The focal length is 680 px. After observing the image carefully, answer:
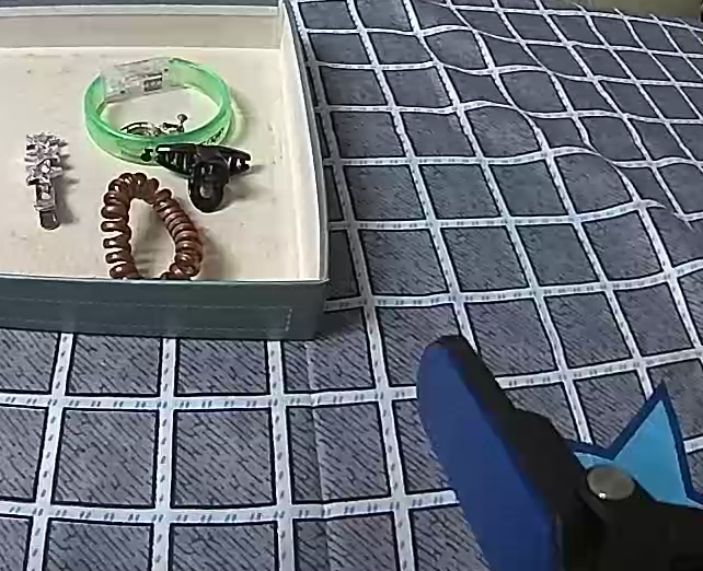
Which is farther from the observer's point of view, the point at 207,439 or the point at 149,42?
the point at 149,42

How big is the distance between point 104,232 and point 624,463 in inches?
9.27

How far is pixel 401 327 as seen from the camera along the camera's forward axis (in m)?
0.27

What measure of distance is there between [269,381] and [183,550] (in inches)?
2.80

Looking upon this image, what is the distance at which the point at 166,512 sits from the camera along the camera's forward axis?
20.7 centimetres

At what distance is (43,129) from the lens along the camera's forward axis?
0.30 m

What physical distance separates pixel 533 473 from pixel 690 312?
25.7cm

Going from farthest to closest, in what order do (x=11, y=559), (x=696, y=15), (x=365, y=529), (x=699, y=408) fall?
(x=696, y=15)
(x=699, y=408)
(x=365, y=529)
(x=11, y=559)

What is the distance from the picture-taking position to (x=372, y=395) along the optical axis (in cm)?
25.0

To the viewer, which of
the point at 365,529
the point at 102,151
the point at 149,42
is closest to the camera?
the point at 365,529

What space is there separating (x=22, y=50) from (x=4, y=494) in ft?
0.91

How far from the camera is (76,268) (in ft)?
0.84

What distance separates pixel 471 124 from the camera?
1.196 feet

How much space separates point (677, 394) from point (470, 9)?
317 mm

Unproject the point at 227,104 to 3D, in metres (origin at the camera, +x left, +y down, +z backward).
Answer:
(0.060, -0.089, -0.318)

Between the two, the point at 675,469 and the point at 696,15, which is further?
the point at 696,15

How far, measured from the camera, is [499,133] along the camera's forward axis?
1.186ft

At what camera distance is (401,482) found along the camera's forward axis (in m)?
0.23

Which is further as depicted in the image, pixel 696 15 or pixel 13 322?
pixel 696 15

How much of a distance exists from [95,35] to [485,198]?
0.24 meters

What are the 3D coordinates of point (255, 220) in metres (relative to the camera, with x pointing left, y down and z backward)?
(0.042, -0.029, -0.293)

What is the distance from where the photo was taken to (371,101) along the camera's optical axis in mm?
366

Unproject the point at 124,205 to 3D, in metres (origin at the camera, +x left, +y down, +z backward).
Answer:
(0.091, -0.032, -0.258)
